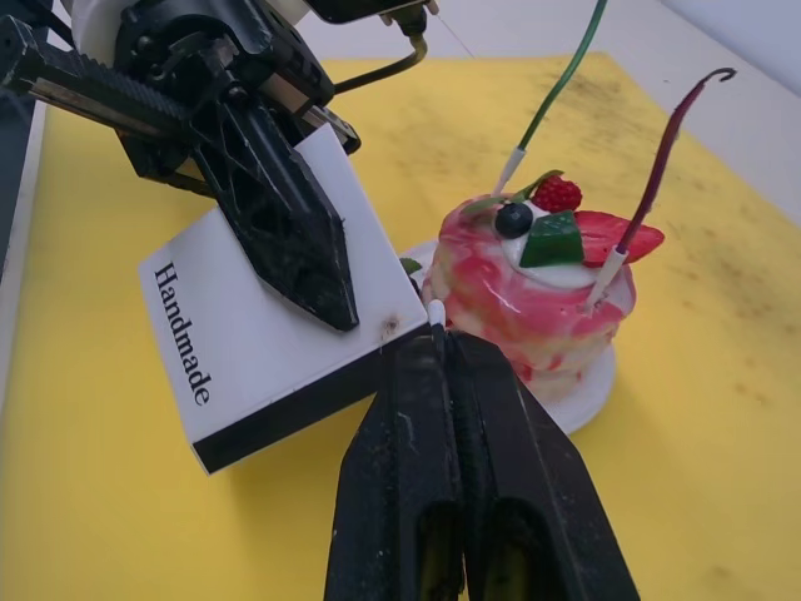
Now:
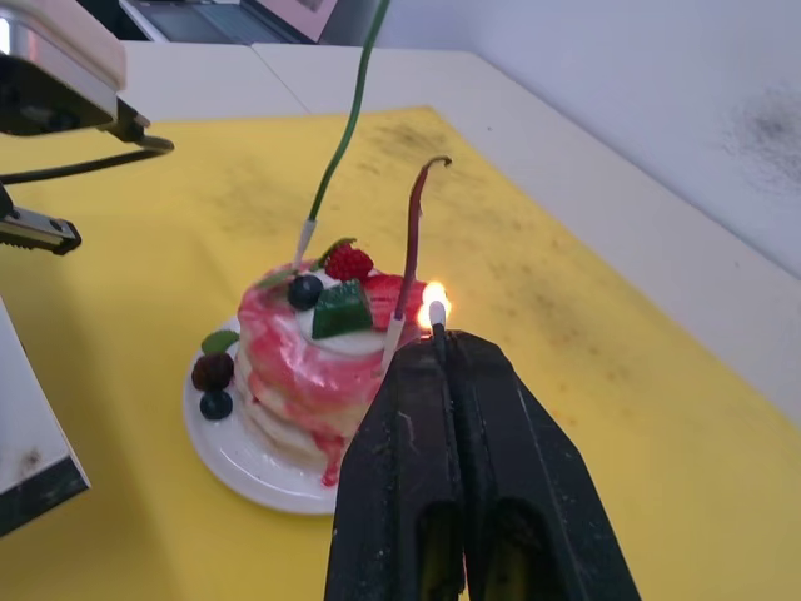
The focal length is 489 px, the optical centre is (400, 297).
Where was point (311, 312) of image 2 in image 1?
[521, 239]
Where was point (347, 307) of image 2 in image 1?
[563, 236]
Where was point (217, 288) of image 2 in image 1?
[395, 220]
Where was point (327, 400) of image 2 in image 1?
[529, 328]
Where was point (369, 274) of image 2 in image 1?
[577, 209]
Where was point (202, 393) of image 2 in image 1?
hidden
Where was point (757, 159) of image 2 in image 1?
out of view
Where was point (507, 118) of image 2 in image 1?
[688, 69]
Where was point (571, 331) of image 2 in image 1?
[761, 304]
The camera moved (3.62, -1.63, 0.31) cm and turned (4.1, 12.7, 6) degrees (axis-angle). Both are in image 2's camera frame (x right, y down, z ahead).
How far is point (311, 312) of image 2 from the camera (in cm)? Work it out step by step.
In image 1: (521, 239)
Lens distortion: small
Corrected for the turn = (521, 239) rotated by (-4.1, -12.7, -6) degrees = (405, 269)
Shift in x = 405 - 311 = 94 px
Pixels from centre = 405 - 400 = 5 px
Depth = (focal length · move right - pixels from centre · move ahead) / shift = (489 · 3.62 - 5 · 0.31) / 94 = (1770.18 - 1.55) / 94 = 1768.63 / 94 = 18.8 cm
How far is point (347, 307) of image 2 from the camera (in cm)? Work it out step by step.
In image 1: (563, 236)
Lens distortion: small
Corrected for the turn = (563, 236) rotated by (-4.1, -12.7, -6) degrees = (444, 263)
Shift in x = 444 - 347 = 97 px
Pixels from centre = 444 - 400 = 44 px
Depth = (focal length · move right - pixels from centre · move ahead) / shift = (489 · 3.62 - 44 · 0.31) / 97 = (1770.18 - 13.64) / 97 = 1756.54 / 97 = 18.1 cm
